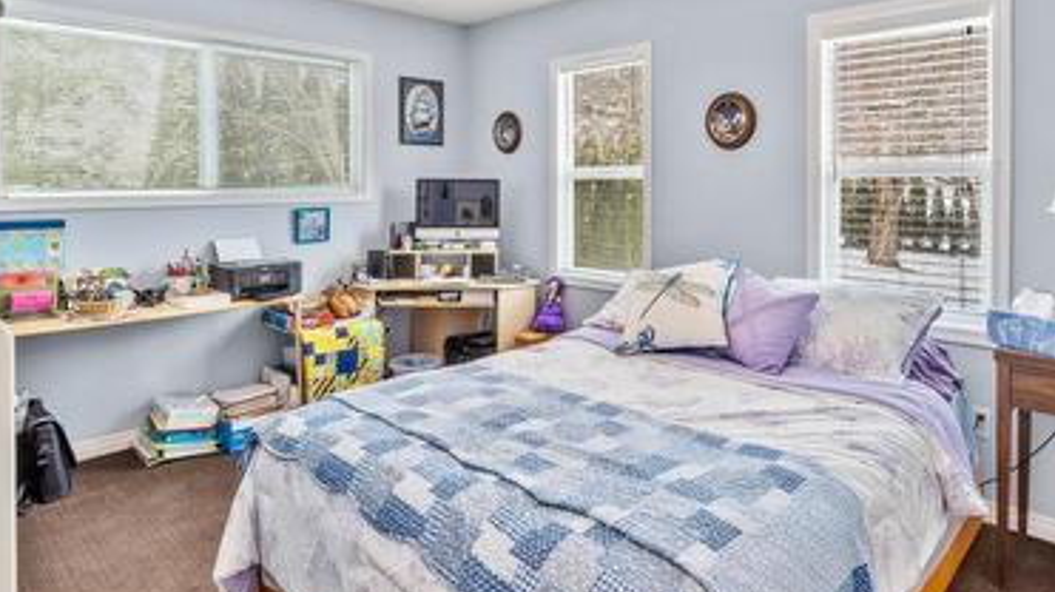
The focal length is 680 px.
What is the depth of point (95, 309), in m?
3.111
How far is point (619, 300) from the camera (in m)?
3.201
